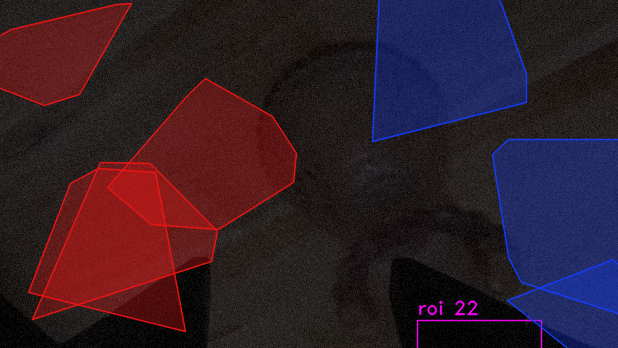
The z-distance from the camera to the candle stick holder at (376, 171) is 143 mm.
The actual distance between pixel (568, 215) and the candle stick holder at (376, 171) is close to 113 mm.
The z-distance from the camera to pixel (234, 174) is 185 mm.
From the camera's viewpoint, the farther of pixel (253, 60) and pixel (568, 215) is pixel (568, 215).
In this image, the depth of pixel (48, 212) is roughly 185 mm.
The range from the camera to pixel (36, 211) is 184 mm.
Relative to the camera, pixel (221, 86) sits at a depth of 168 mm.
